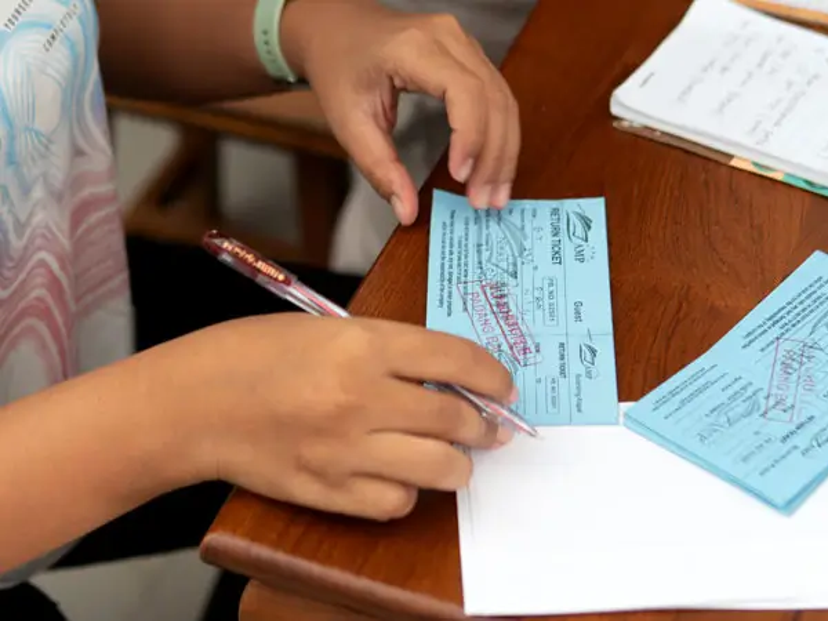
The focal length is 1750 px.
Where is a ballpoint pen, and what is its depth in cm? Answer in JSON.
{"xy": [330, 308], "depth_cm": 66.6}
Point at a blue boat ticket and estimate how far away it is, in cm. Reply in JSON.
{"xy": [802, 380], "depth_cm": 65.3}
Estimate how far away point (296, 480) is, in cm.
60.4
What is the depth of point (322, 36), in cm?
77.7
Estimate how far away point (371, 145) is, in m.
0.734
